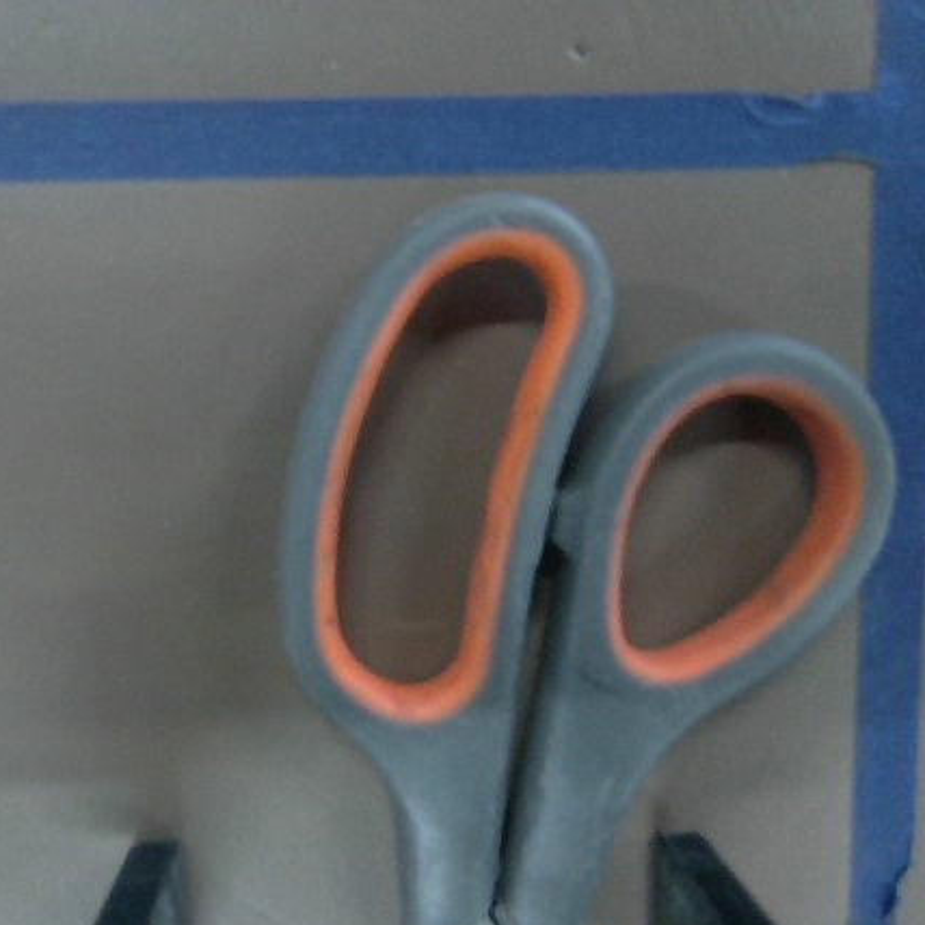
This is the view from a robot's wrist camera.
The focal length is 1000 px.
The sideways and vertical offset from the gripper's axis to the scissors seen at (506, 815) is 11 mm to the right and 18 mm up.
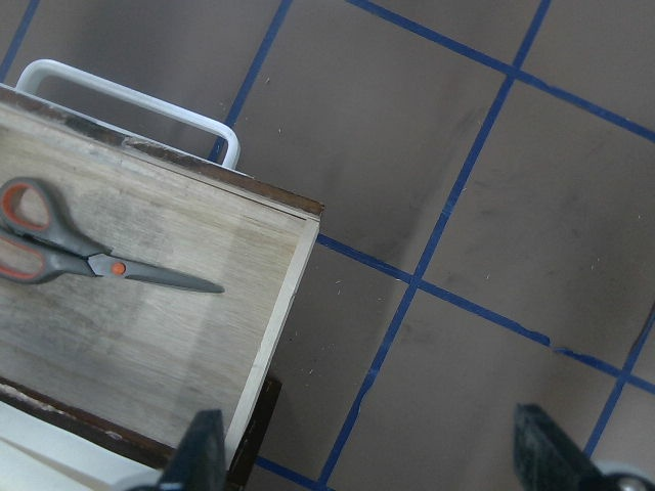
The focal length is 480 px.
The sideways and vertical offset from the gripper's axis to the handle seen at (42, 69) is 224 mm to the left and 168 mm up.
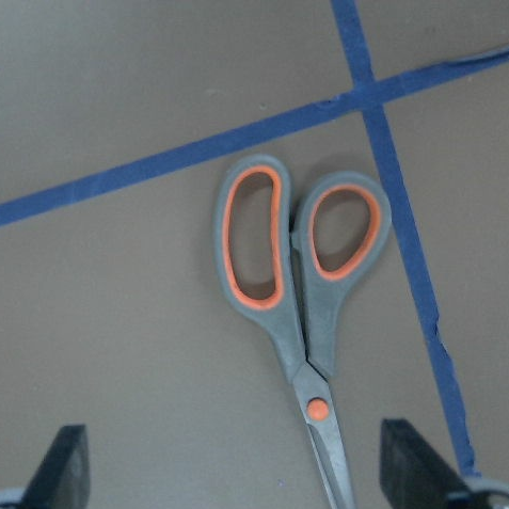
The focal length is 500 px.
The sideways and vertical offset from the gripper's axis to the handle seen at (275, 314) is 24 mm to the right and 25 mm up.
